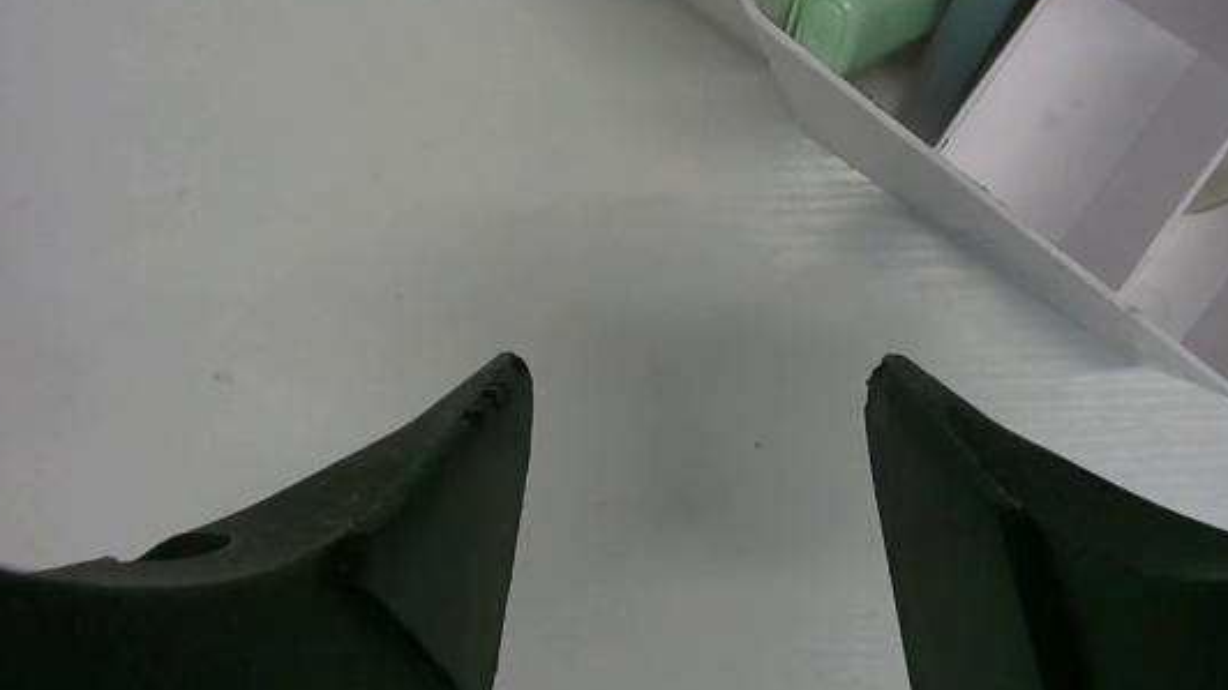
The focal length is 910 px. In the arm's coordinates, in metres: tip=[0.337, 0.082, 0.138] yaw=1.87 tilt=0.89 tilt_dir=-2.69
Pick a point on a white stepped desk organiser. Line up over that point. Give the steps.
White stepped desk organiser: at (1224, 8)
Spot straight below the gripper: (784, 319)
Offset right in the image ≈ 0.123 m
Offset up in the image ≈ 0.086 m
Image right, in the arm's axes = (cos(yaw), sin(yaw)) = (cos(1.87), sin(1.87)) = (-0.295, 0.956)
Image up, in the arm's axes = (-sin(yaw), cos(yaw)) = (-0.956, -0.295)
Move = offset right × image right + offset up × image up = 0.123 × (-0.295, 0.956) + 0.086 × (-0.956, -0.295) = (-0.119, 0.092) m
New position = tip + move = (0.337, 0.082) + (-0.119, 0.092) = (0.218, 0.174) m
Length of the move = √((-0.119)² + 0.092²) = 0.150 m
Lined up already (within 0.02 m)? 0.150 ≥ 0.02, so no
